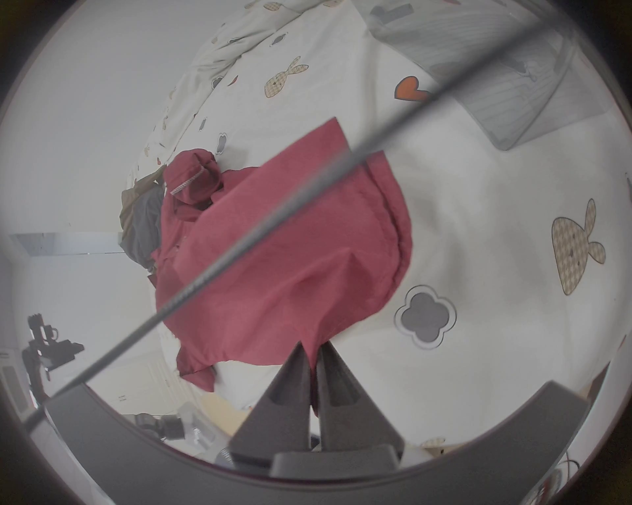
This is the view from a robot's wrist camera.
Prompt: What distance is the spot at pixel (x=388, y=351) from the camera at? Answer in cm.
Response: approximately 13 centimeters

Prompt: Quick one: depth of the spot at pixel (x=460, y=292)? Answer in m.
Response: approximately 0.10 meters

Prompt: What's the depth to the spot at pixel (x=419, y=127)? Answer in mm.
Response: approximately 105 millimeters

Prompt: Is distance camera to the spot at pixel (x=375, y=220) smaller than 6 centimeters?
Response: no

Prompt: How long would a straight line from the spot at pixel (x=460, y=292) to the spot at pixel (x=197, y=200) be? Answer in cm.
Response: approximately 31 centimeters

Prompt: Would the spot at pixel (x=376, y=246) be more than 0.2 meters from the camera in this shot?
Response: no

